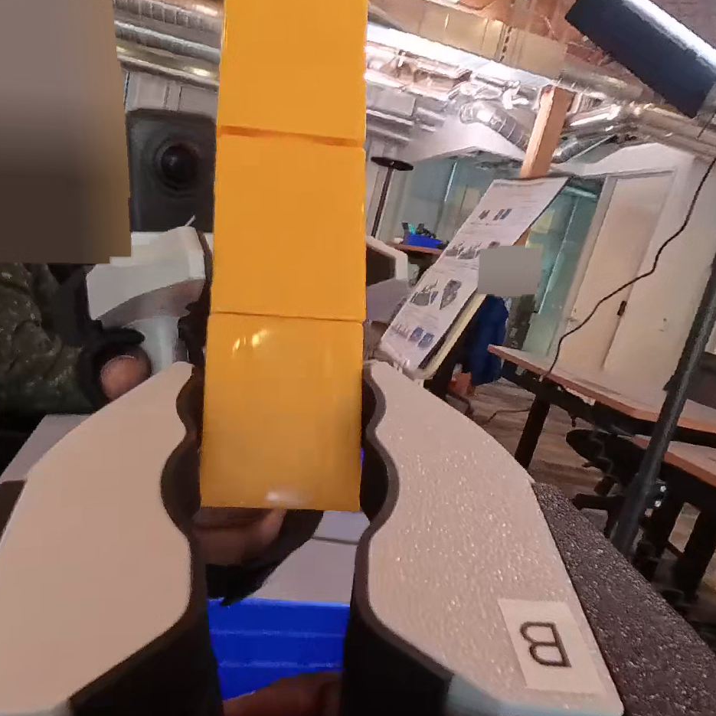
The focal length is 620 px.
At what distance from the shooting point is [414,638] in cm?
6.9

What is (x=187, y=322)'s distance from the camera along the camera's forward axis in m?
0.177

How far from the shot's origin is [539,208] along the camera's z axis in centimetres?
123.1

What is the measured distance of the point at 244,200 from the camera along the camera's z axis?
125 millimetres

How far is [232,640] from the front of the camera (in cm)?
42.8

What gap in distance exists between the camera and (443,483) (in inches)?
3.71
